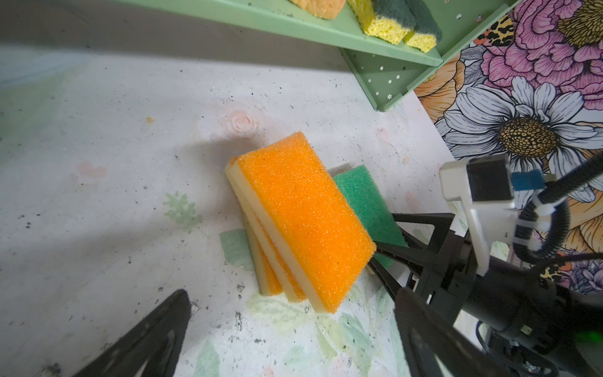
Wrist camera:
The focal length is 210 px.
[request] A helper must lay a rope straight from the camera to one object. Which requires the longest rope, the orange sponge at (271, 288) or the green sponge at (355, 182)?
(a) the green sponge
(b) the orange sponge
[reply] (a)
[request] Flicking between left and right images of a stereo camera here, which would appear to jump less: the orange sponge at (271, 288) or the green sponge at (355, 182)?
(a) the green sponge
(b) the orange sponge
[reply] (a)
